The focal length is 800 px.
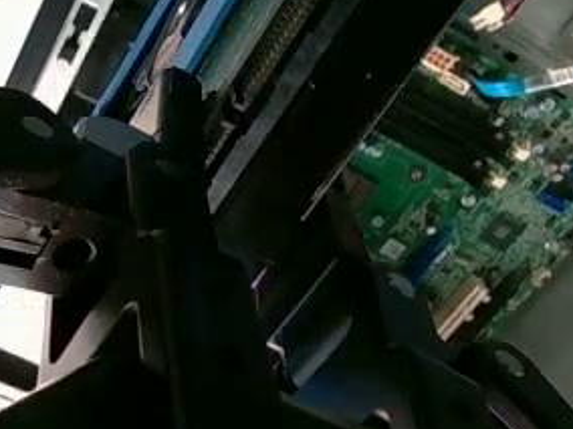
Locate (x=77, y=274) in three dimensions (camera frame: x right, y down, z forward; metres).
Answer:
(-0.029, 0.009, 0.110)

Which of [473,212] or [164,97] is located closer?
[164,97]

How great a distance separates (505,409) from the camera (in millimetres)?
119

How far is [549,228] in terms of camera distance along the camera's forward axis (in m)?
0.52

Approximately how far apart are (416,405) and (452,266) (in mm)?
446

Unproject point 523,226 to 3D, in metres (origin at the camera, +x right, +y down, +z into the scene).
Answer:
(0.146, 0.008, 0.520)

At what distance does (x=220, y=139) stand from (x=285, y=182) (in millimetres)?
14

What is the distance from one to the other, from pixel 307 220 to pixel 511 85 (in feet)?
1.01

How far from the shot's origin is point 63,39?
0.28 meters

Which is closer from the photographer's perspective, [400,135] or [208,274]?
[208,274]

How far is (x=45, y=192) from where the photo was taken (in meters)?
0.11

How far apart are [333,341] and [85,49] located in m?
0.20

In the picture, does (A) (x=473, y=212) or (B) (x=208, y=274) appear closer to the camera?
(B) (x=208, y=274)

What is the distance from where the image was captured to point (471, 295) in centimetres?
53.1

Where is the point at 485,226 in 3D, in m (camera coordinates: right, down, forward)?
(0.123, 0.008, 0.519)

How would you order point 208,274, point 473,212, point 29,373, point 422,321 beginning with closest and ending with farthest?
1. point 208,274
2. point 422,321
3. point 29,373
4. point 473,212

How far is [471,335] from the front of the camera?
0.55 metres

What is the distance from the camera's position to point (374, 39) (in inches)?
5.01

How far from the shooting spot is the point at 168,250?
95mm

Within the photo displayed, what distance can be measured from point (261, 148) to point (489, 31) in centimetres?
36.4

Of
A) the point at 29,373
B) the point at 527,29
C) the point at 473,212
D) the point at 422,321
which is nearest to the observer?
the point at 422,321

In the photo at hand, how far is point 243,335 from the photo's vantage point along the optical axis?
0.09 m

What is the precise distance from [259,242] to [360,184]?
360mm
